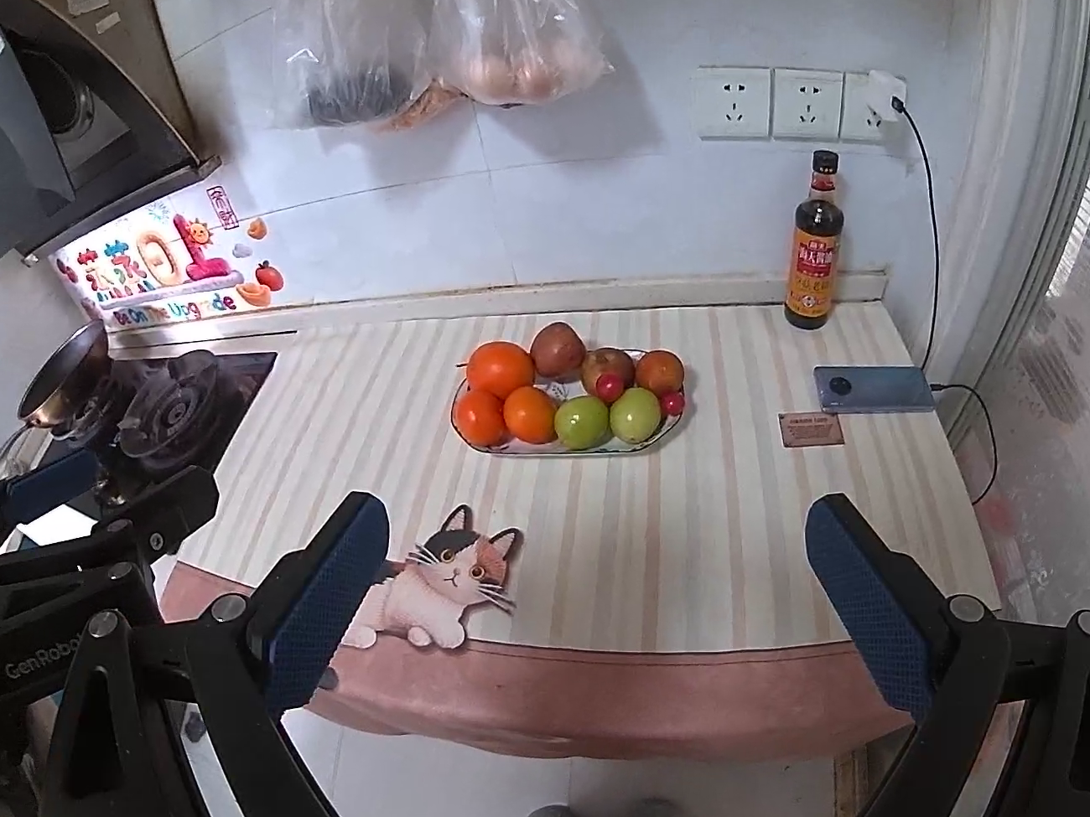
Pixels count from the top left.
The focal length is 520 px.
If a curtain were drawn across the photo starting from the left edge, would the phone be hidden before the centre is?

no

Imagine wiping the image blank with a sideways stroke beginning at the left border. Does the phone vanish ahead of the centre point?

no

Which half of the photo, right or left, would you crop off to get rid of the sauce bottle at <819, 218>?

right

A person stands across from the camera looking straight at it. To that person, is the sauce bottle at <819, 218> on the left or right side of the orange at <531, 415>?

left

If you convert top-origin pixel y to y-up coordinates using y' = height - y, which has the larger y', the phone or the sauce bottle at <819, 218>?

the sauce bottle

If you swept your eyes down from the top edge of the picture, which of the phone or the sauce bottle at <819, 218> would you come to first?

the sauce bottle

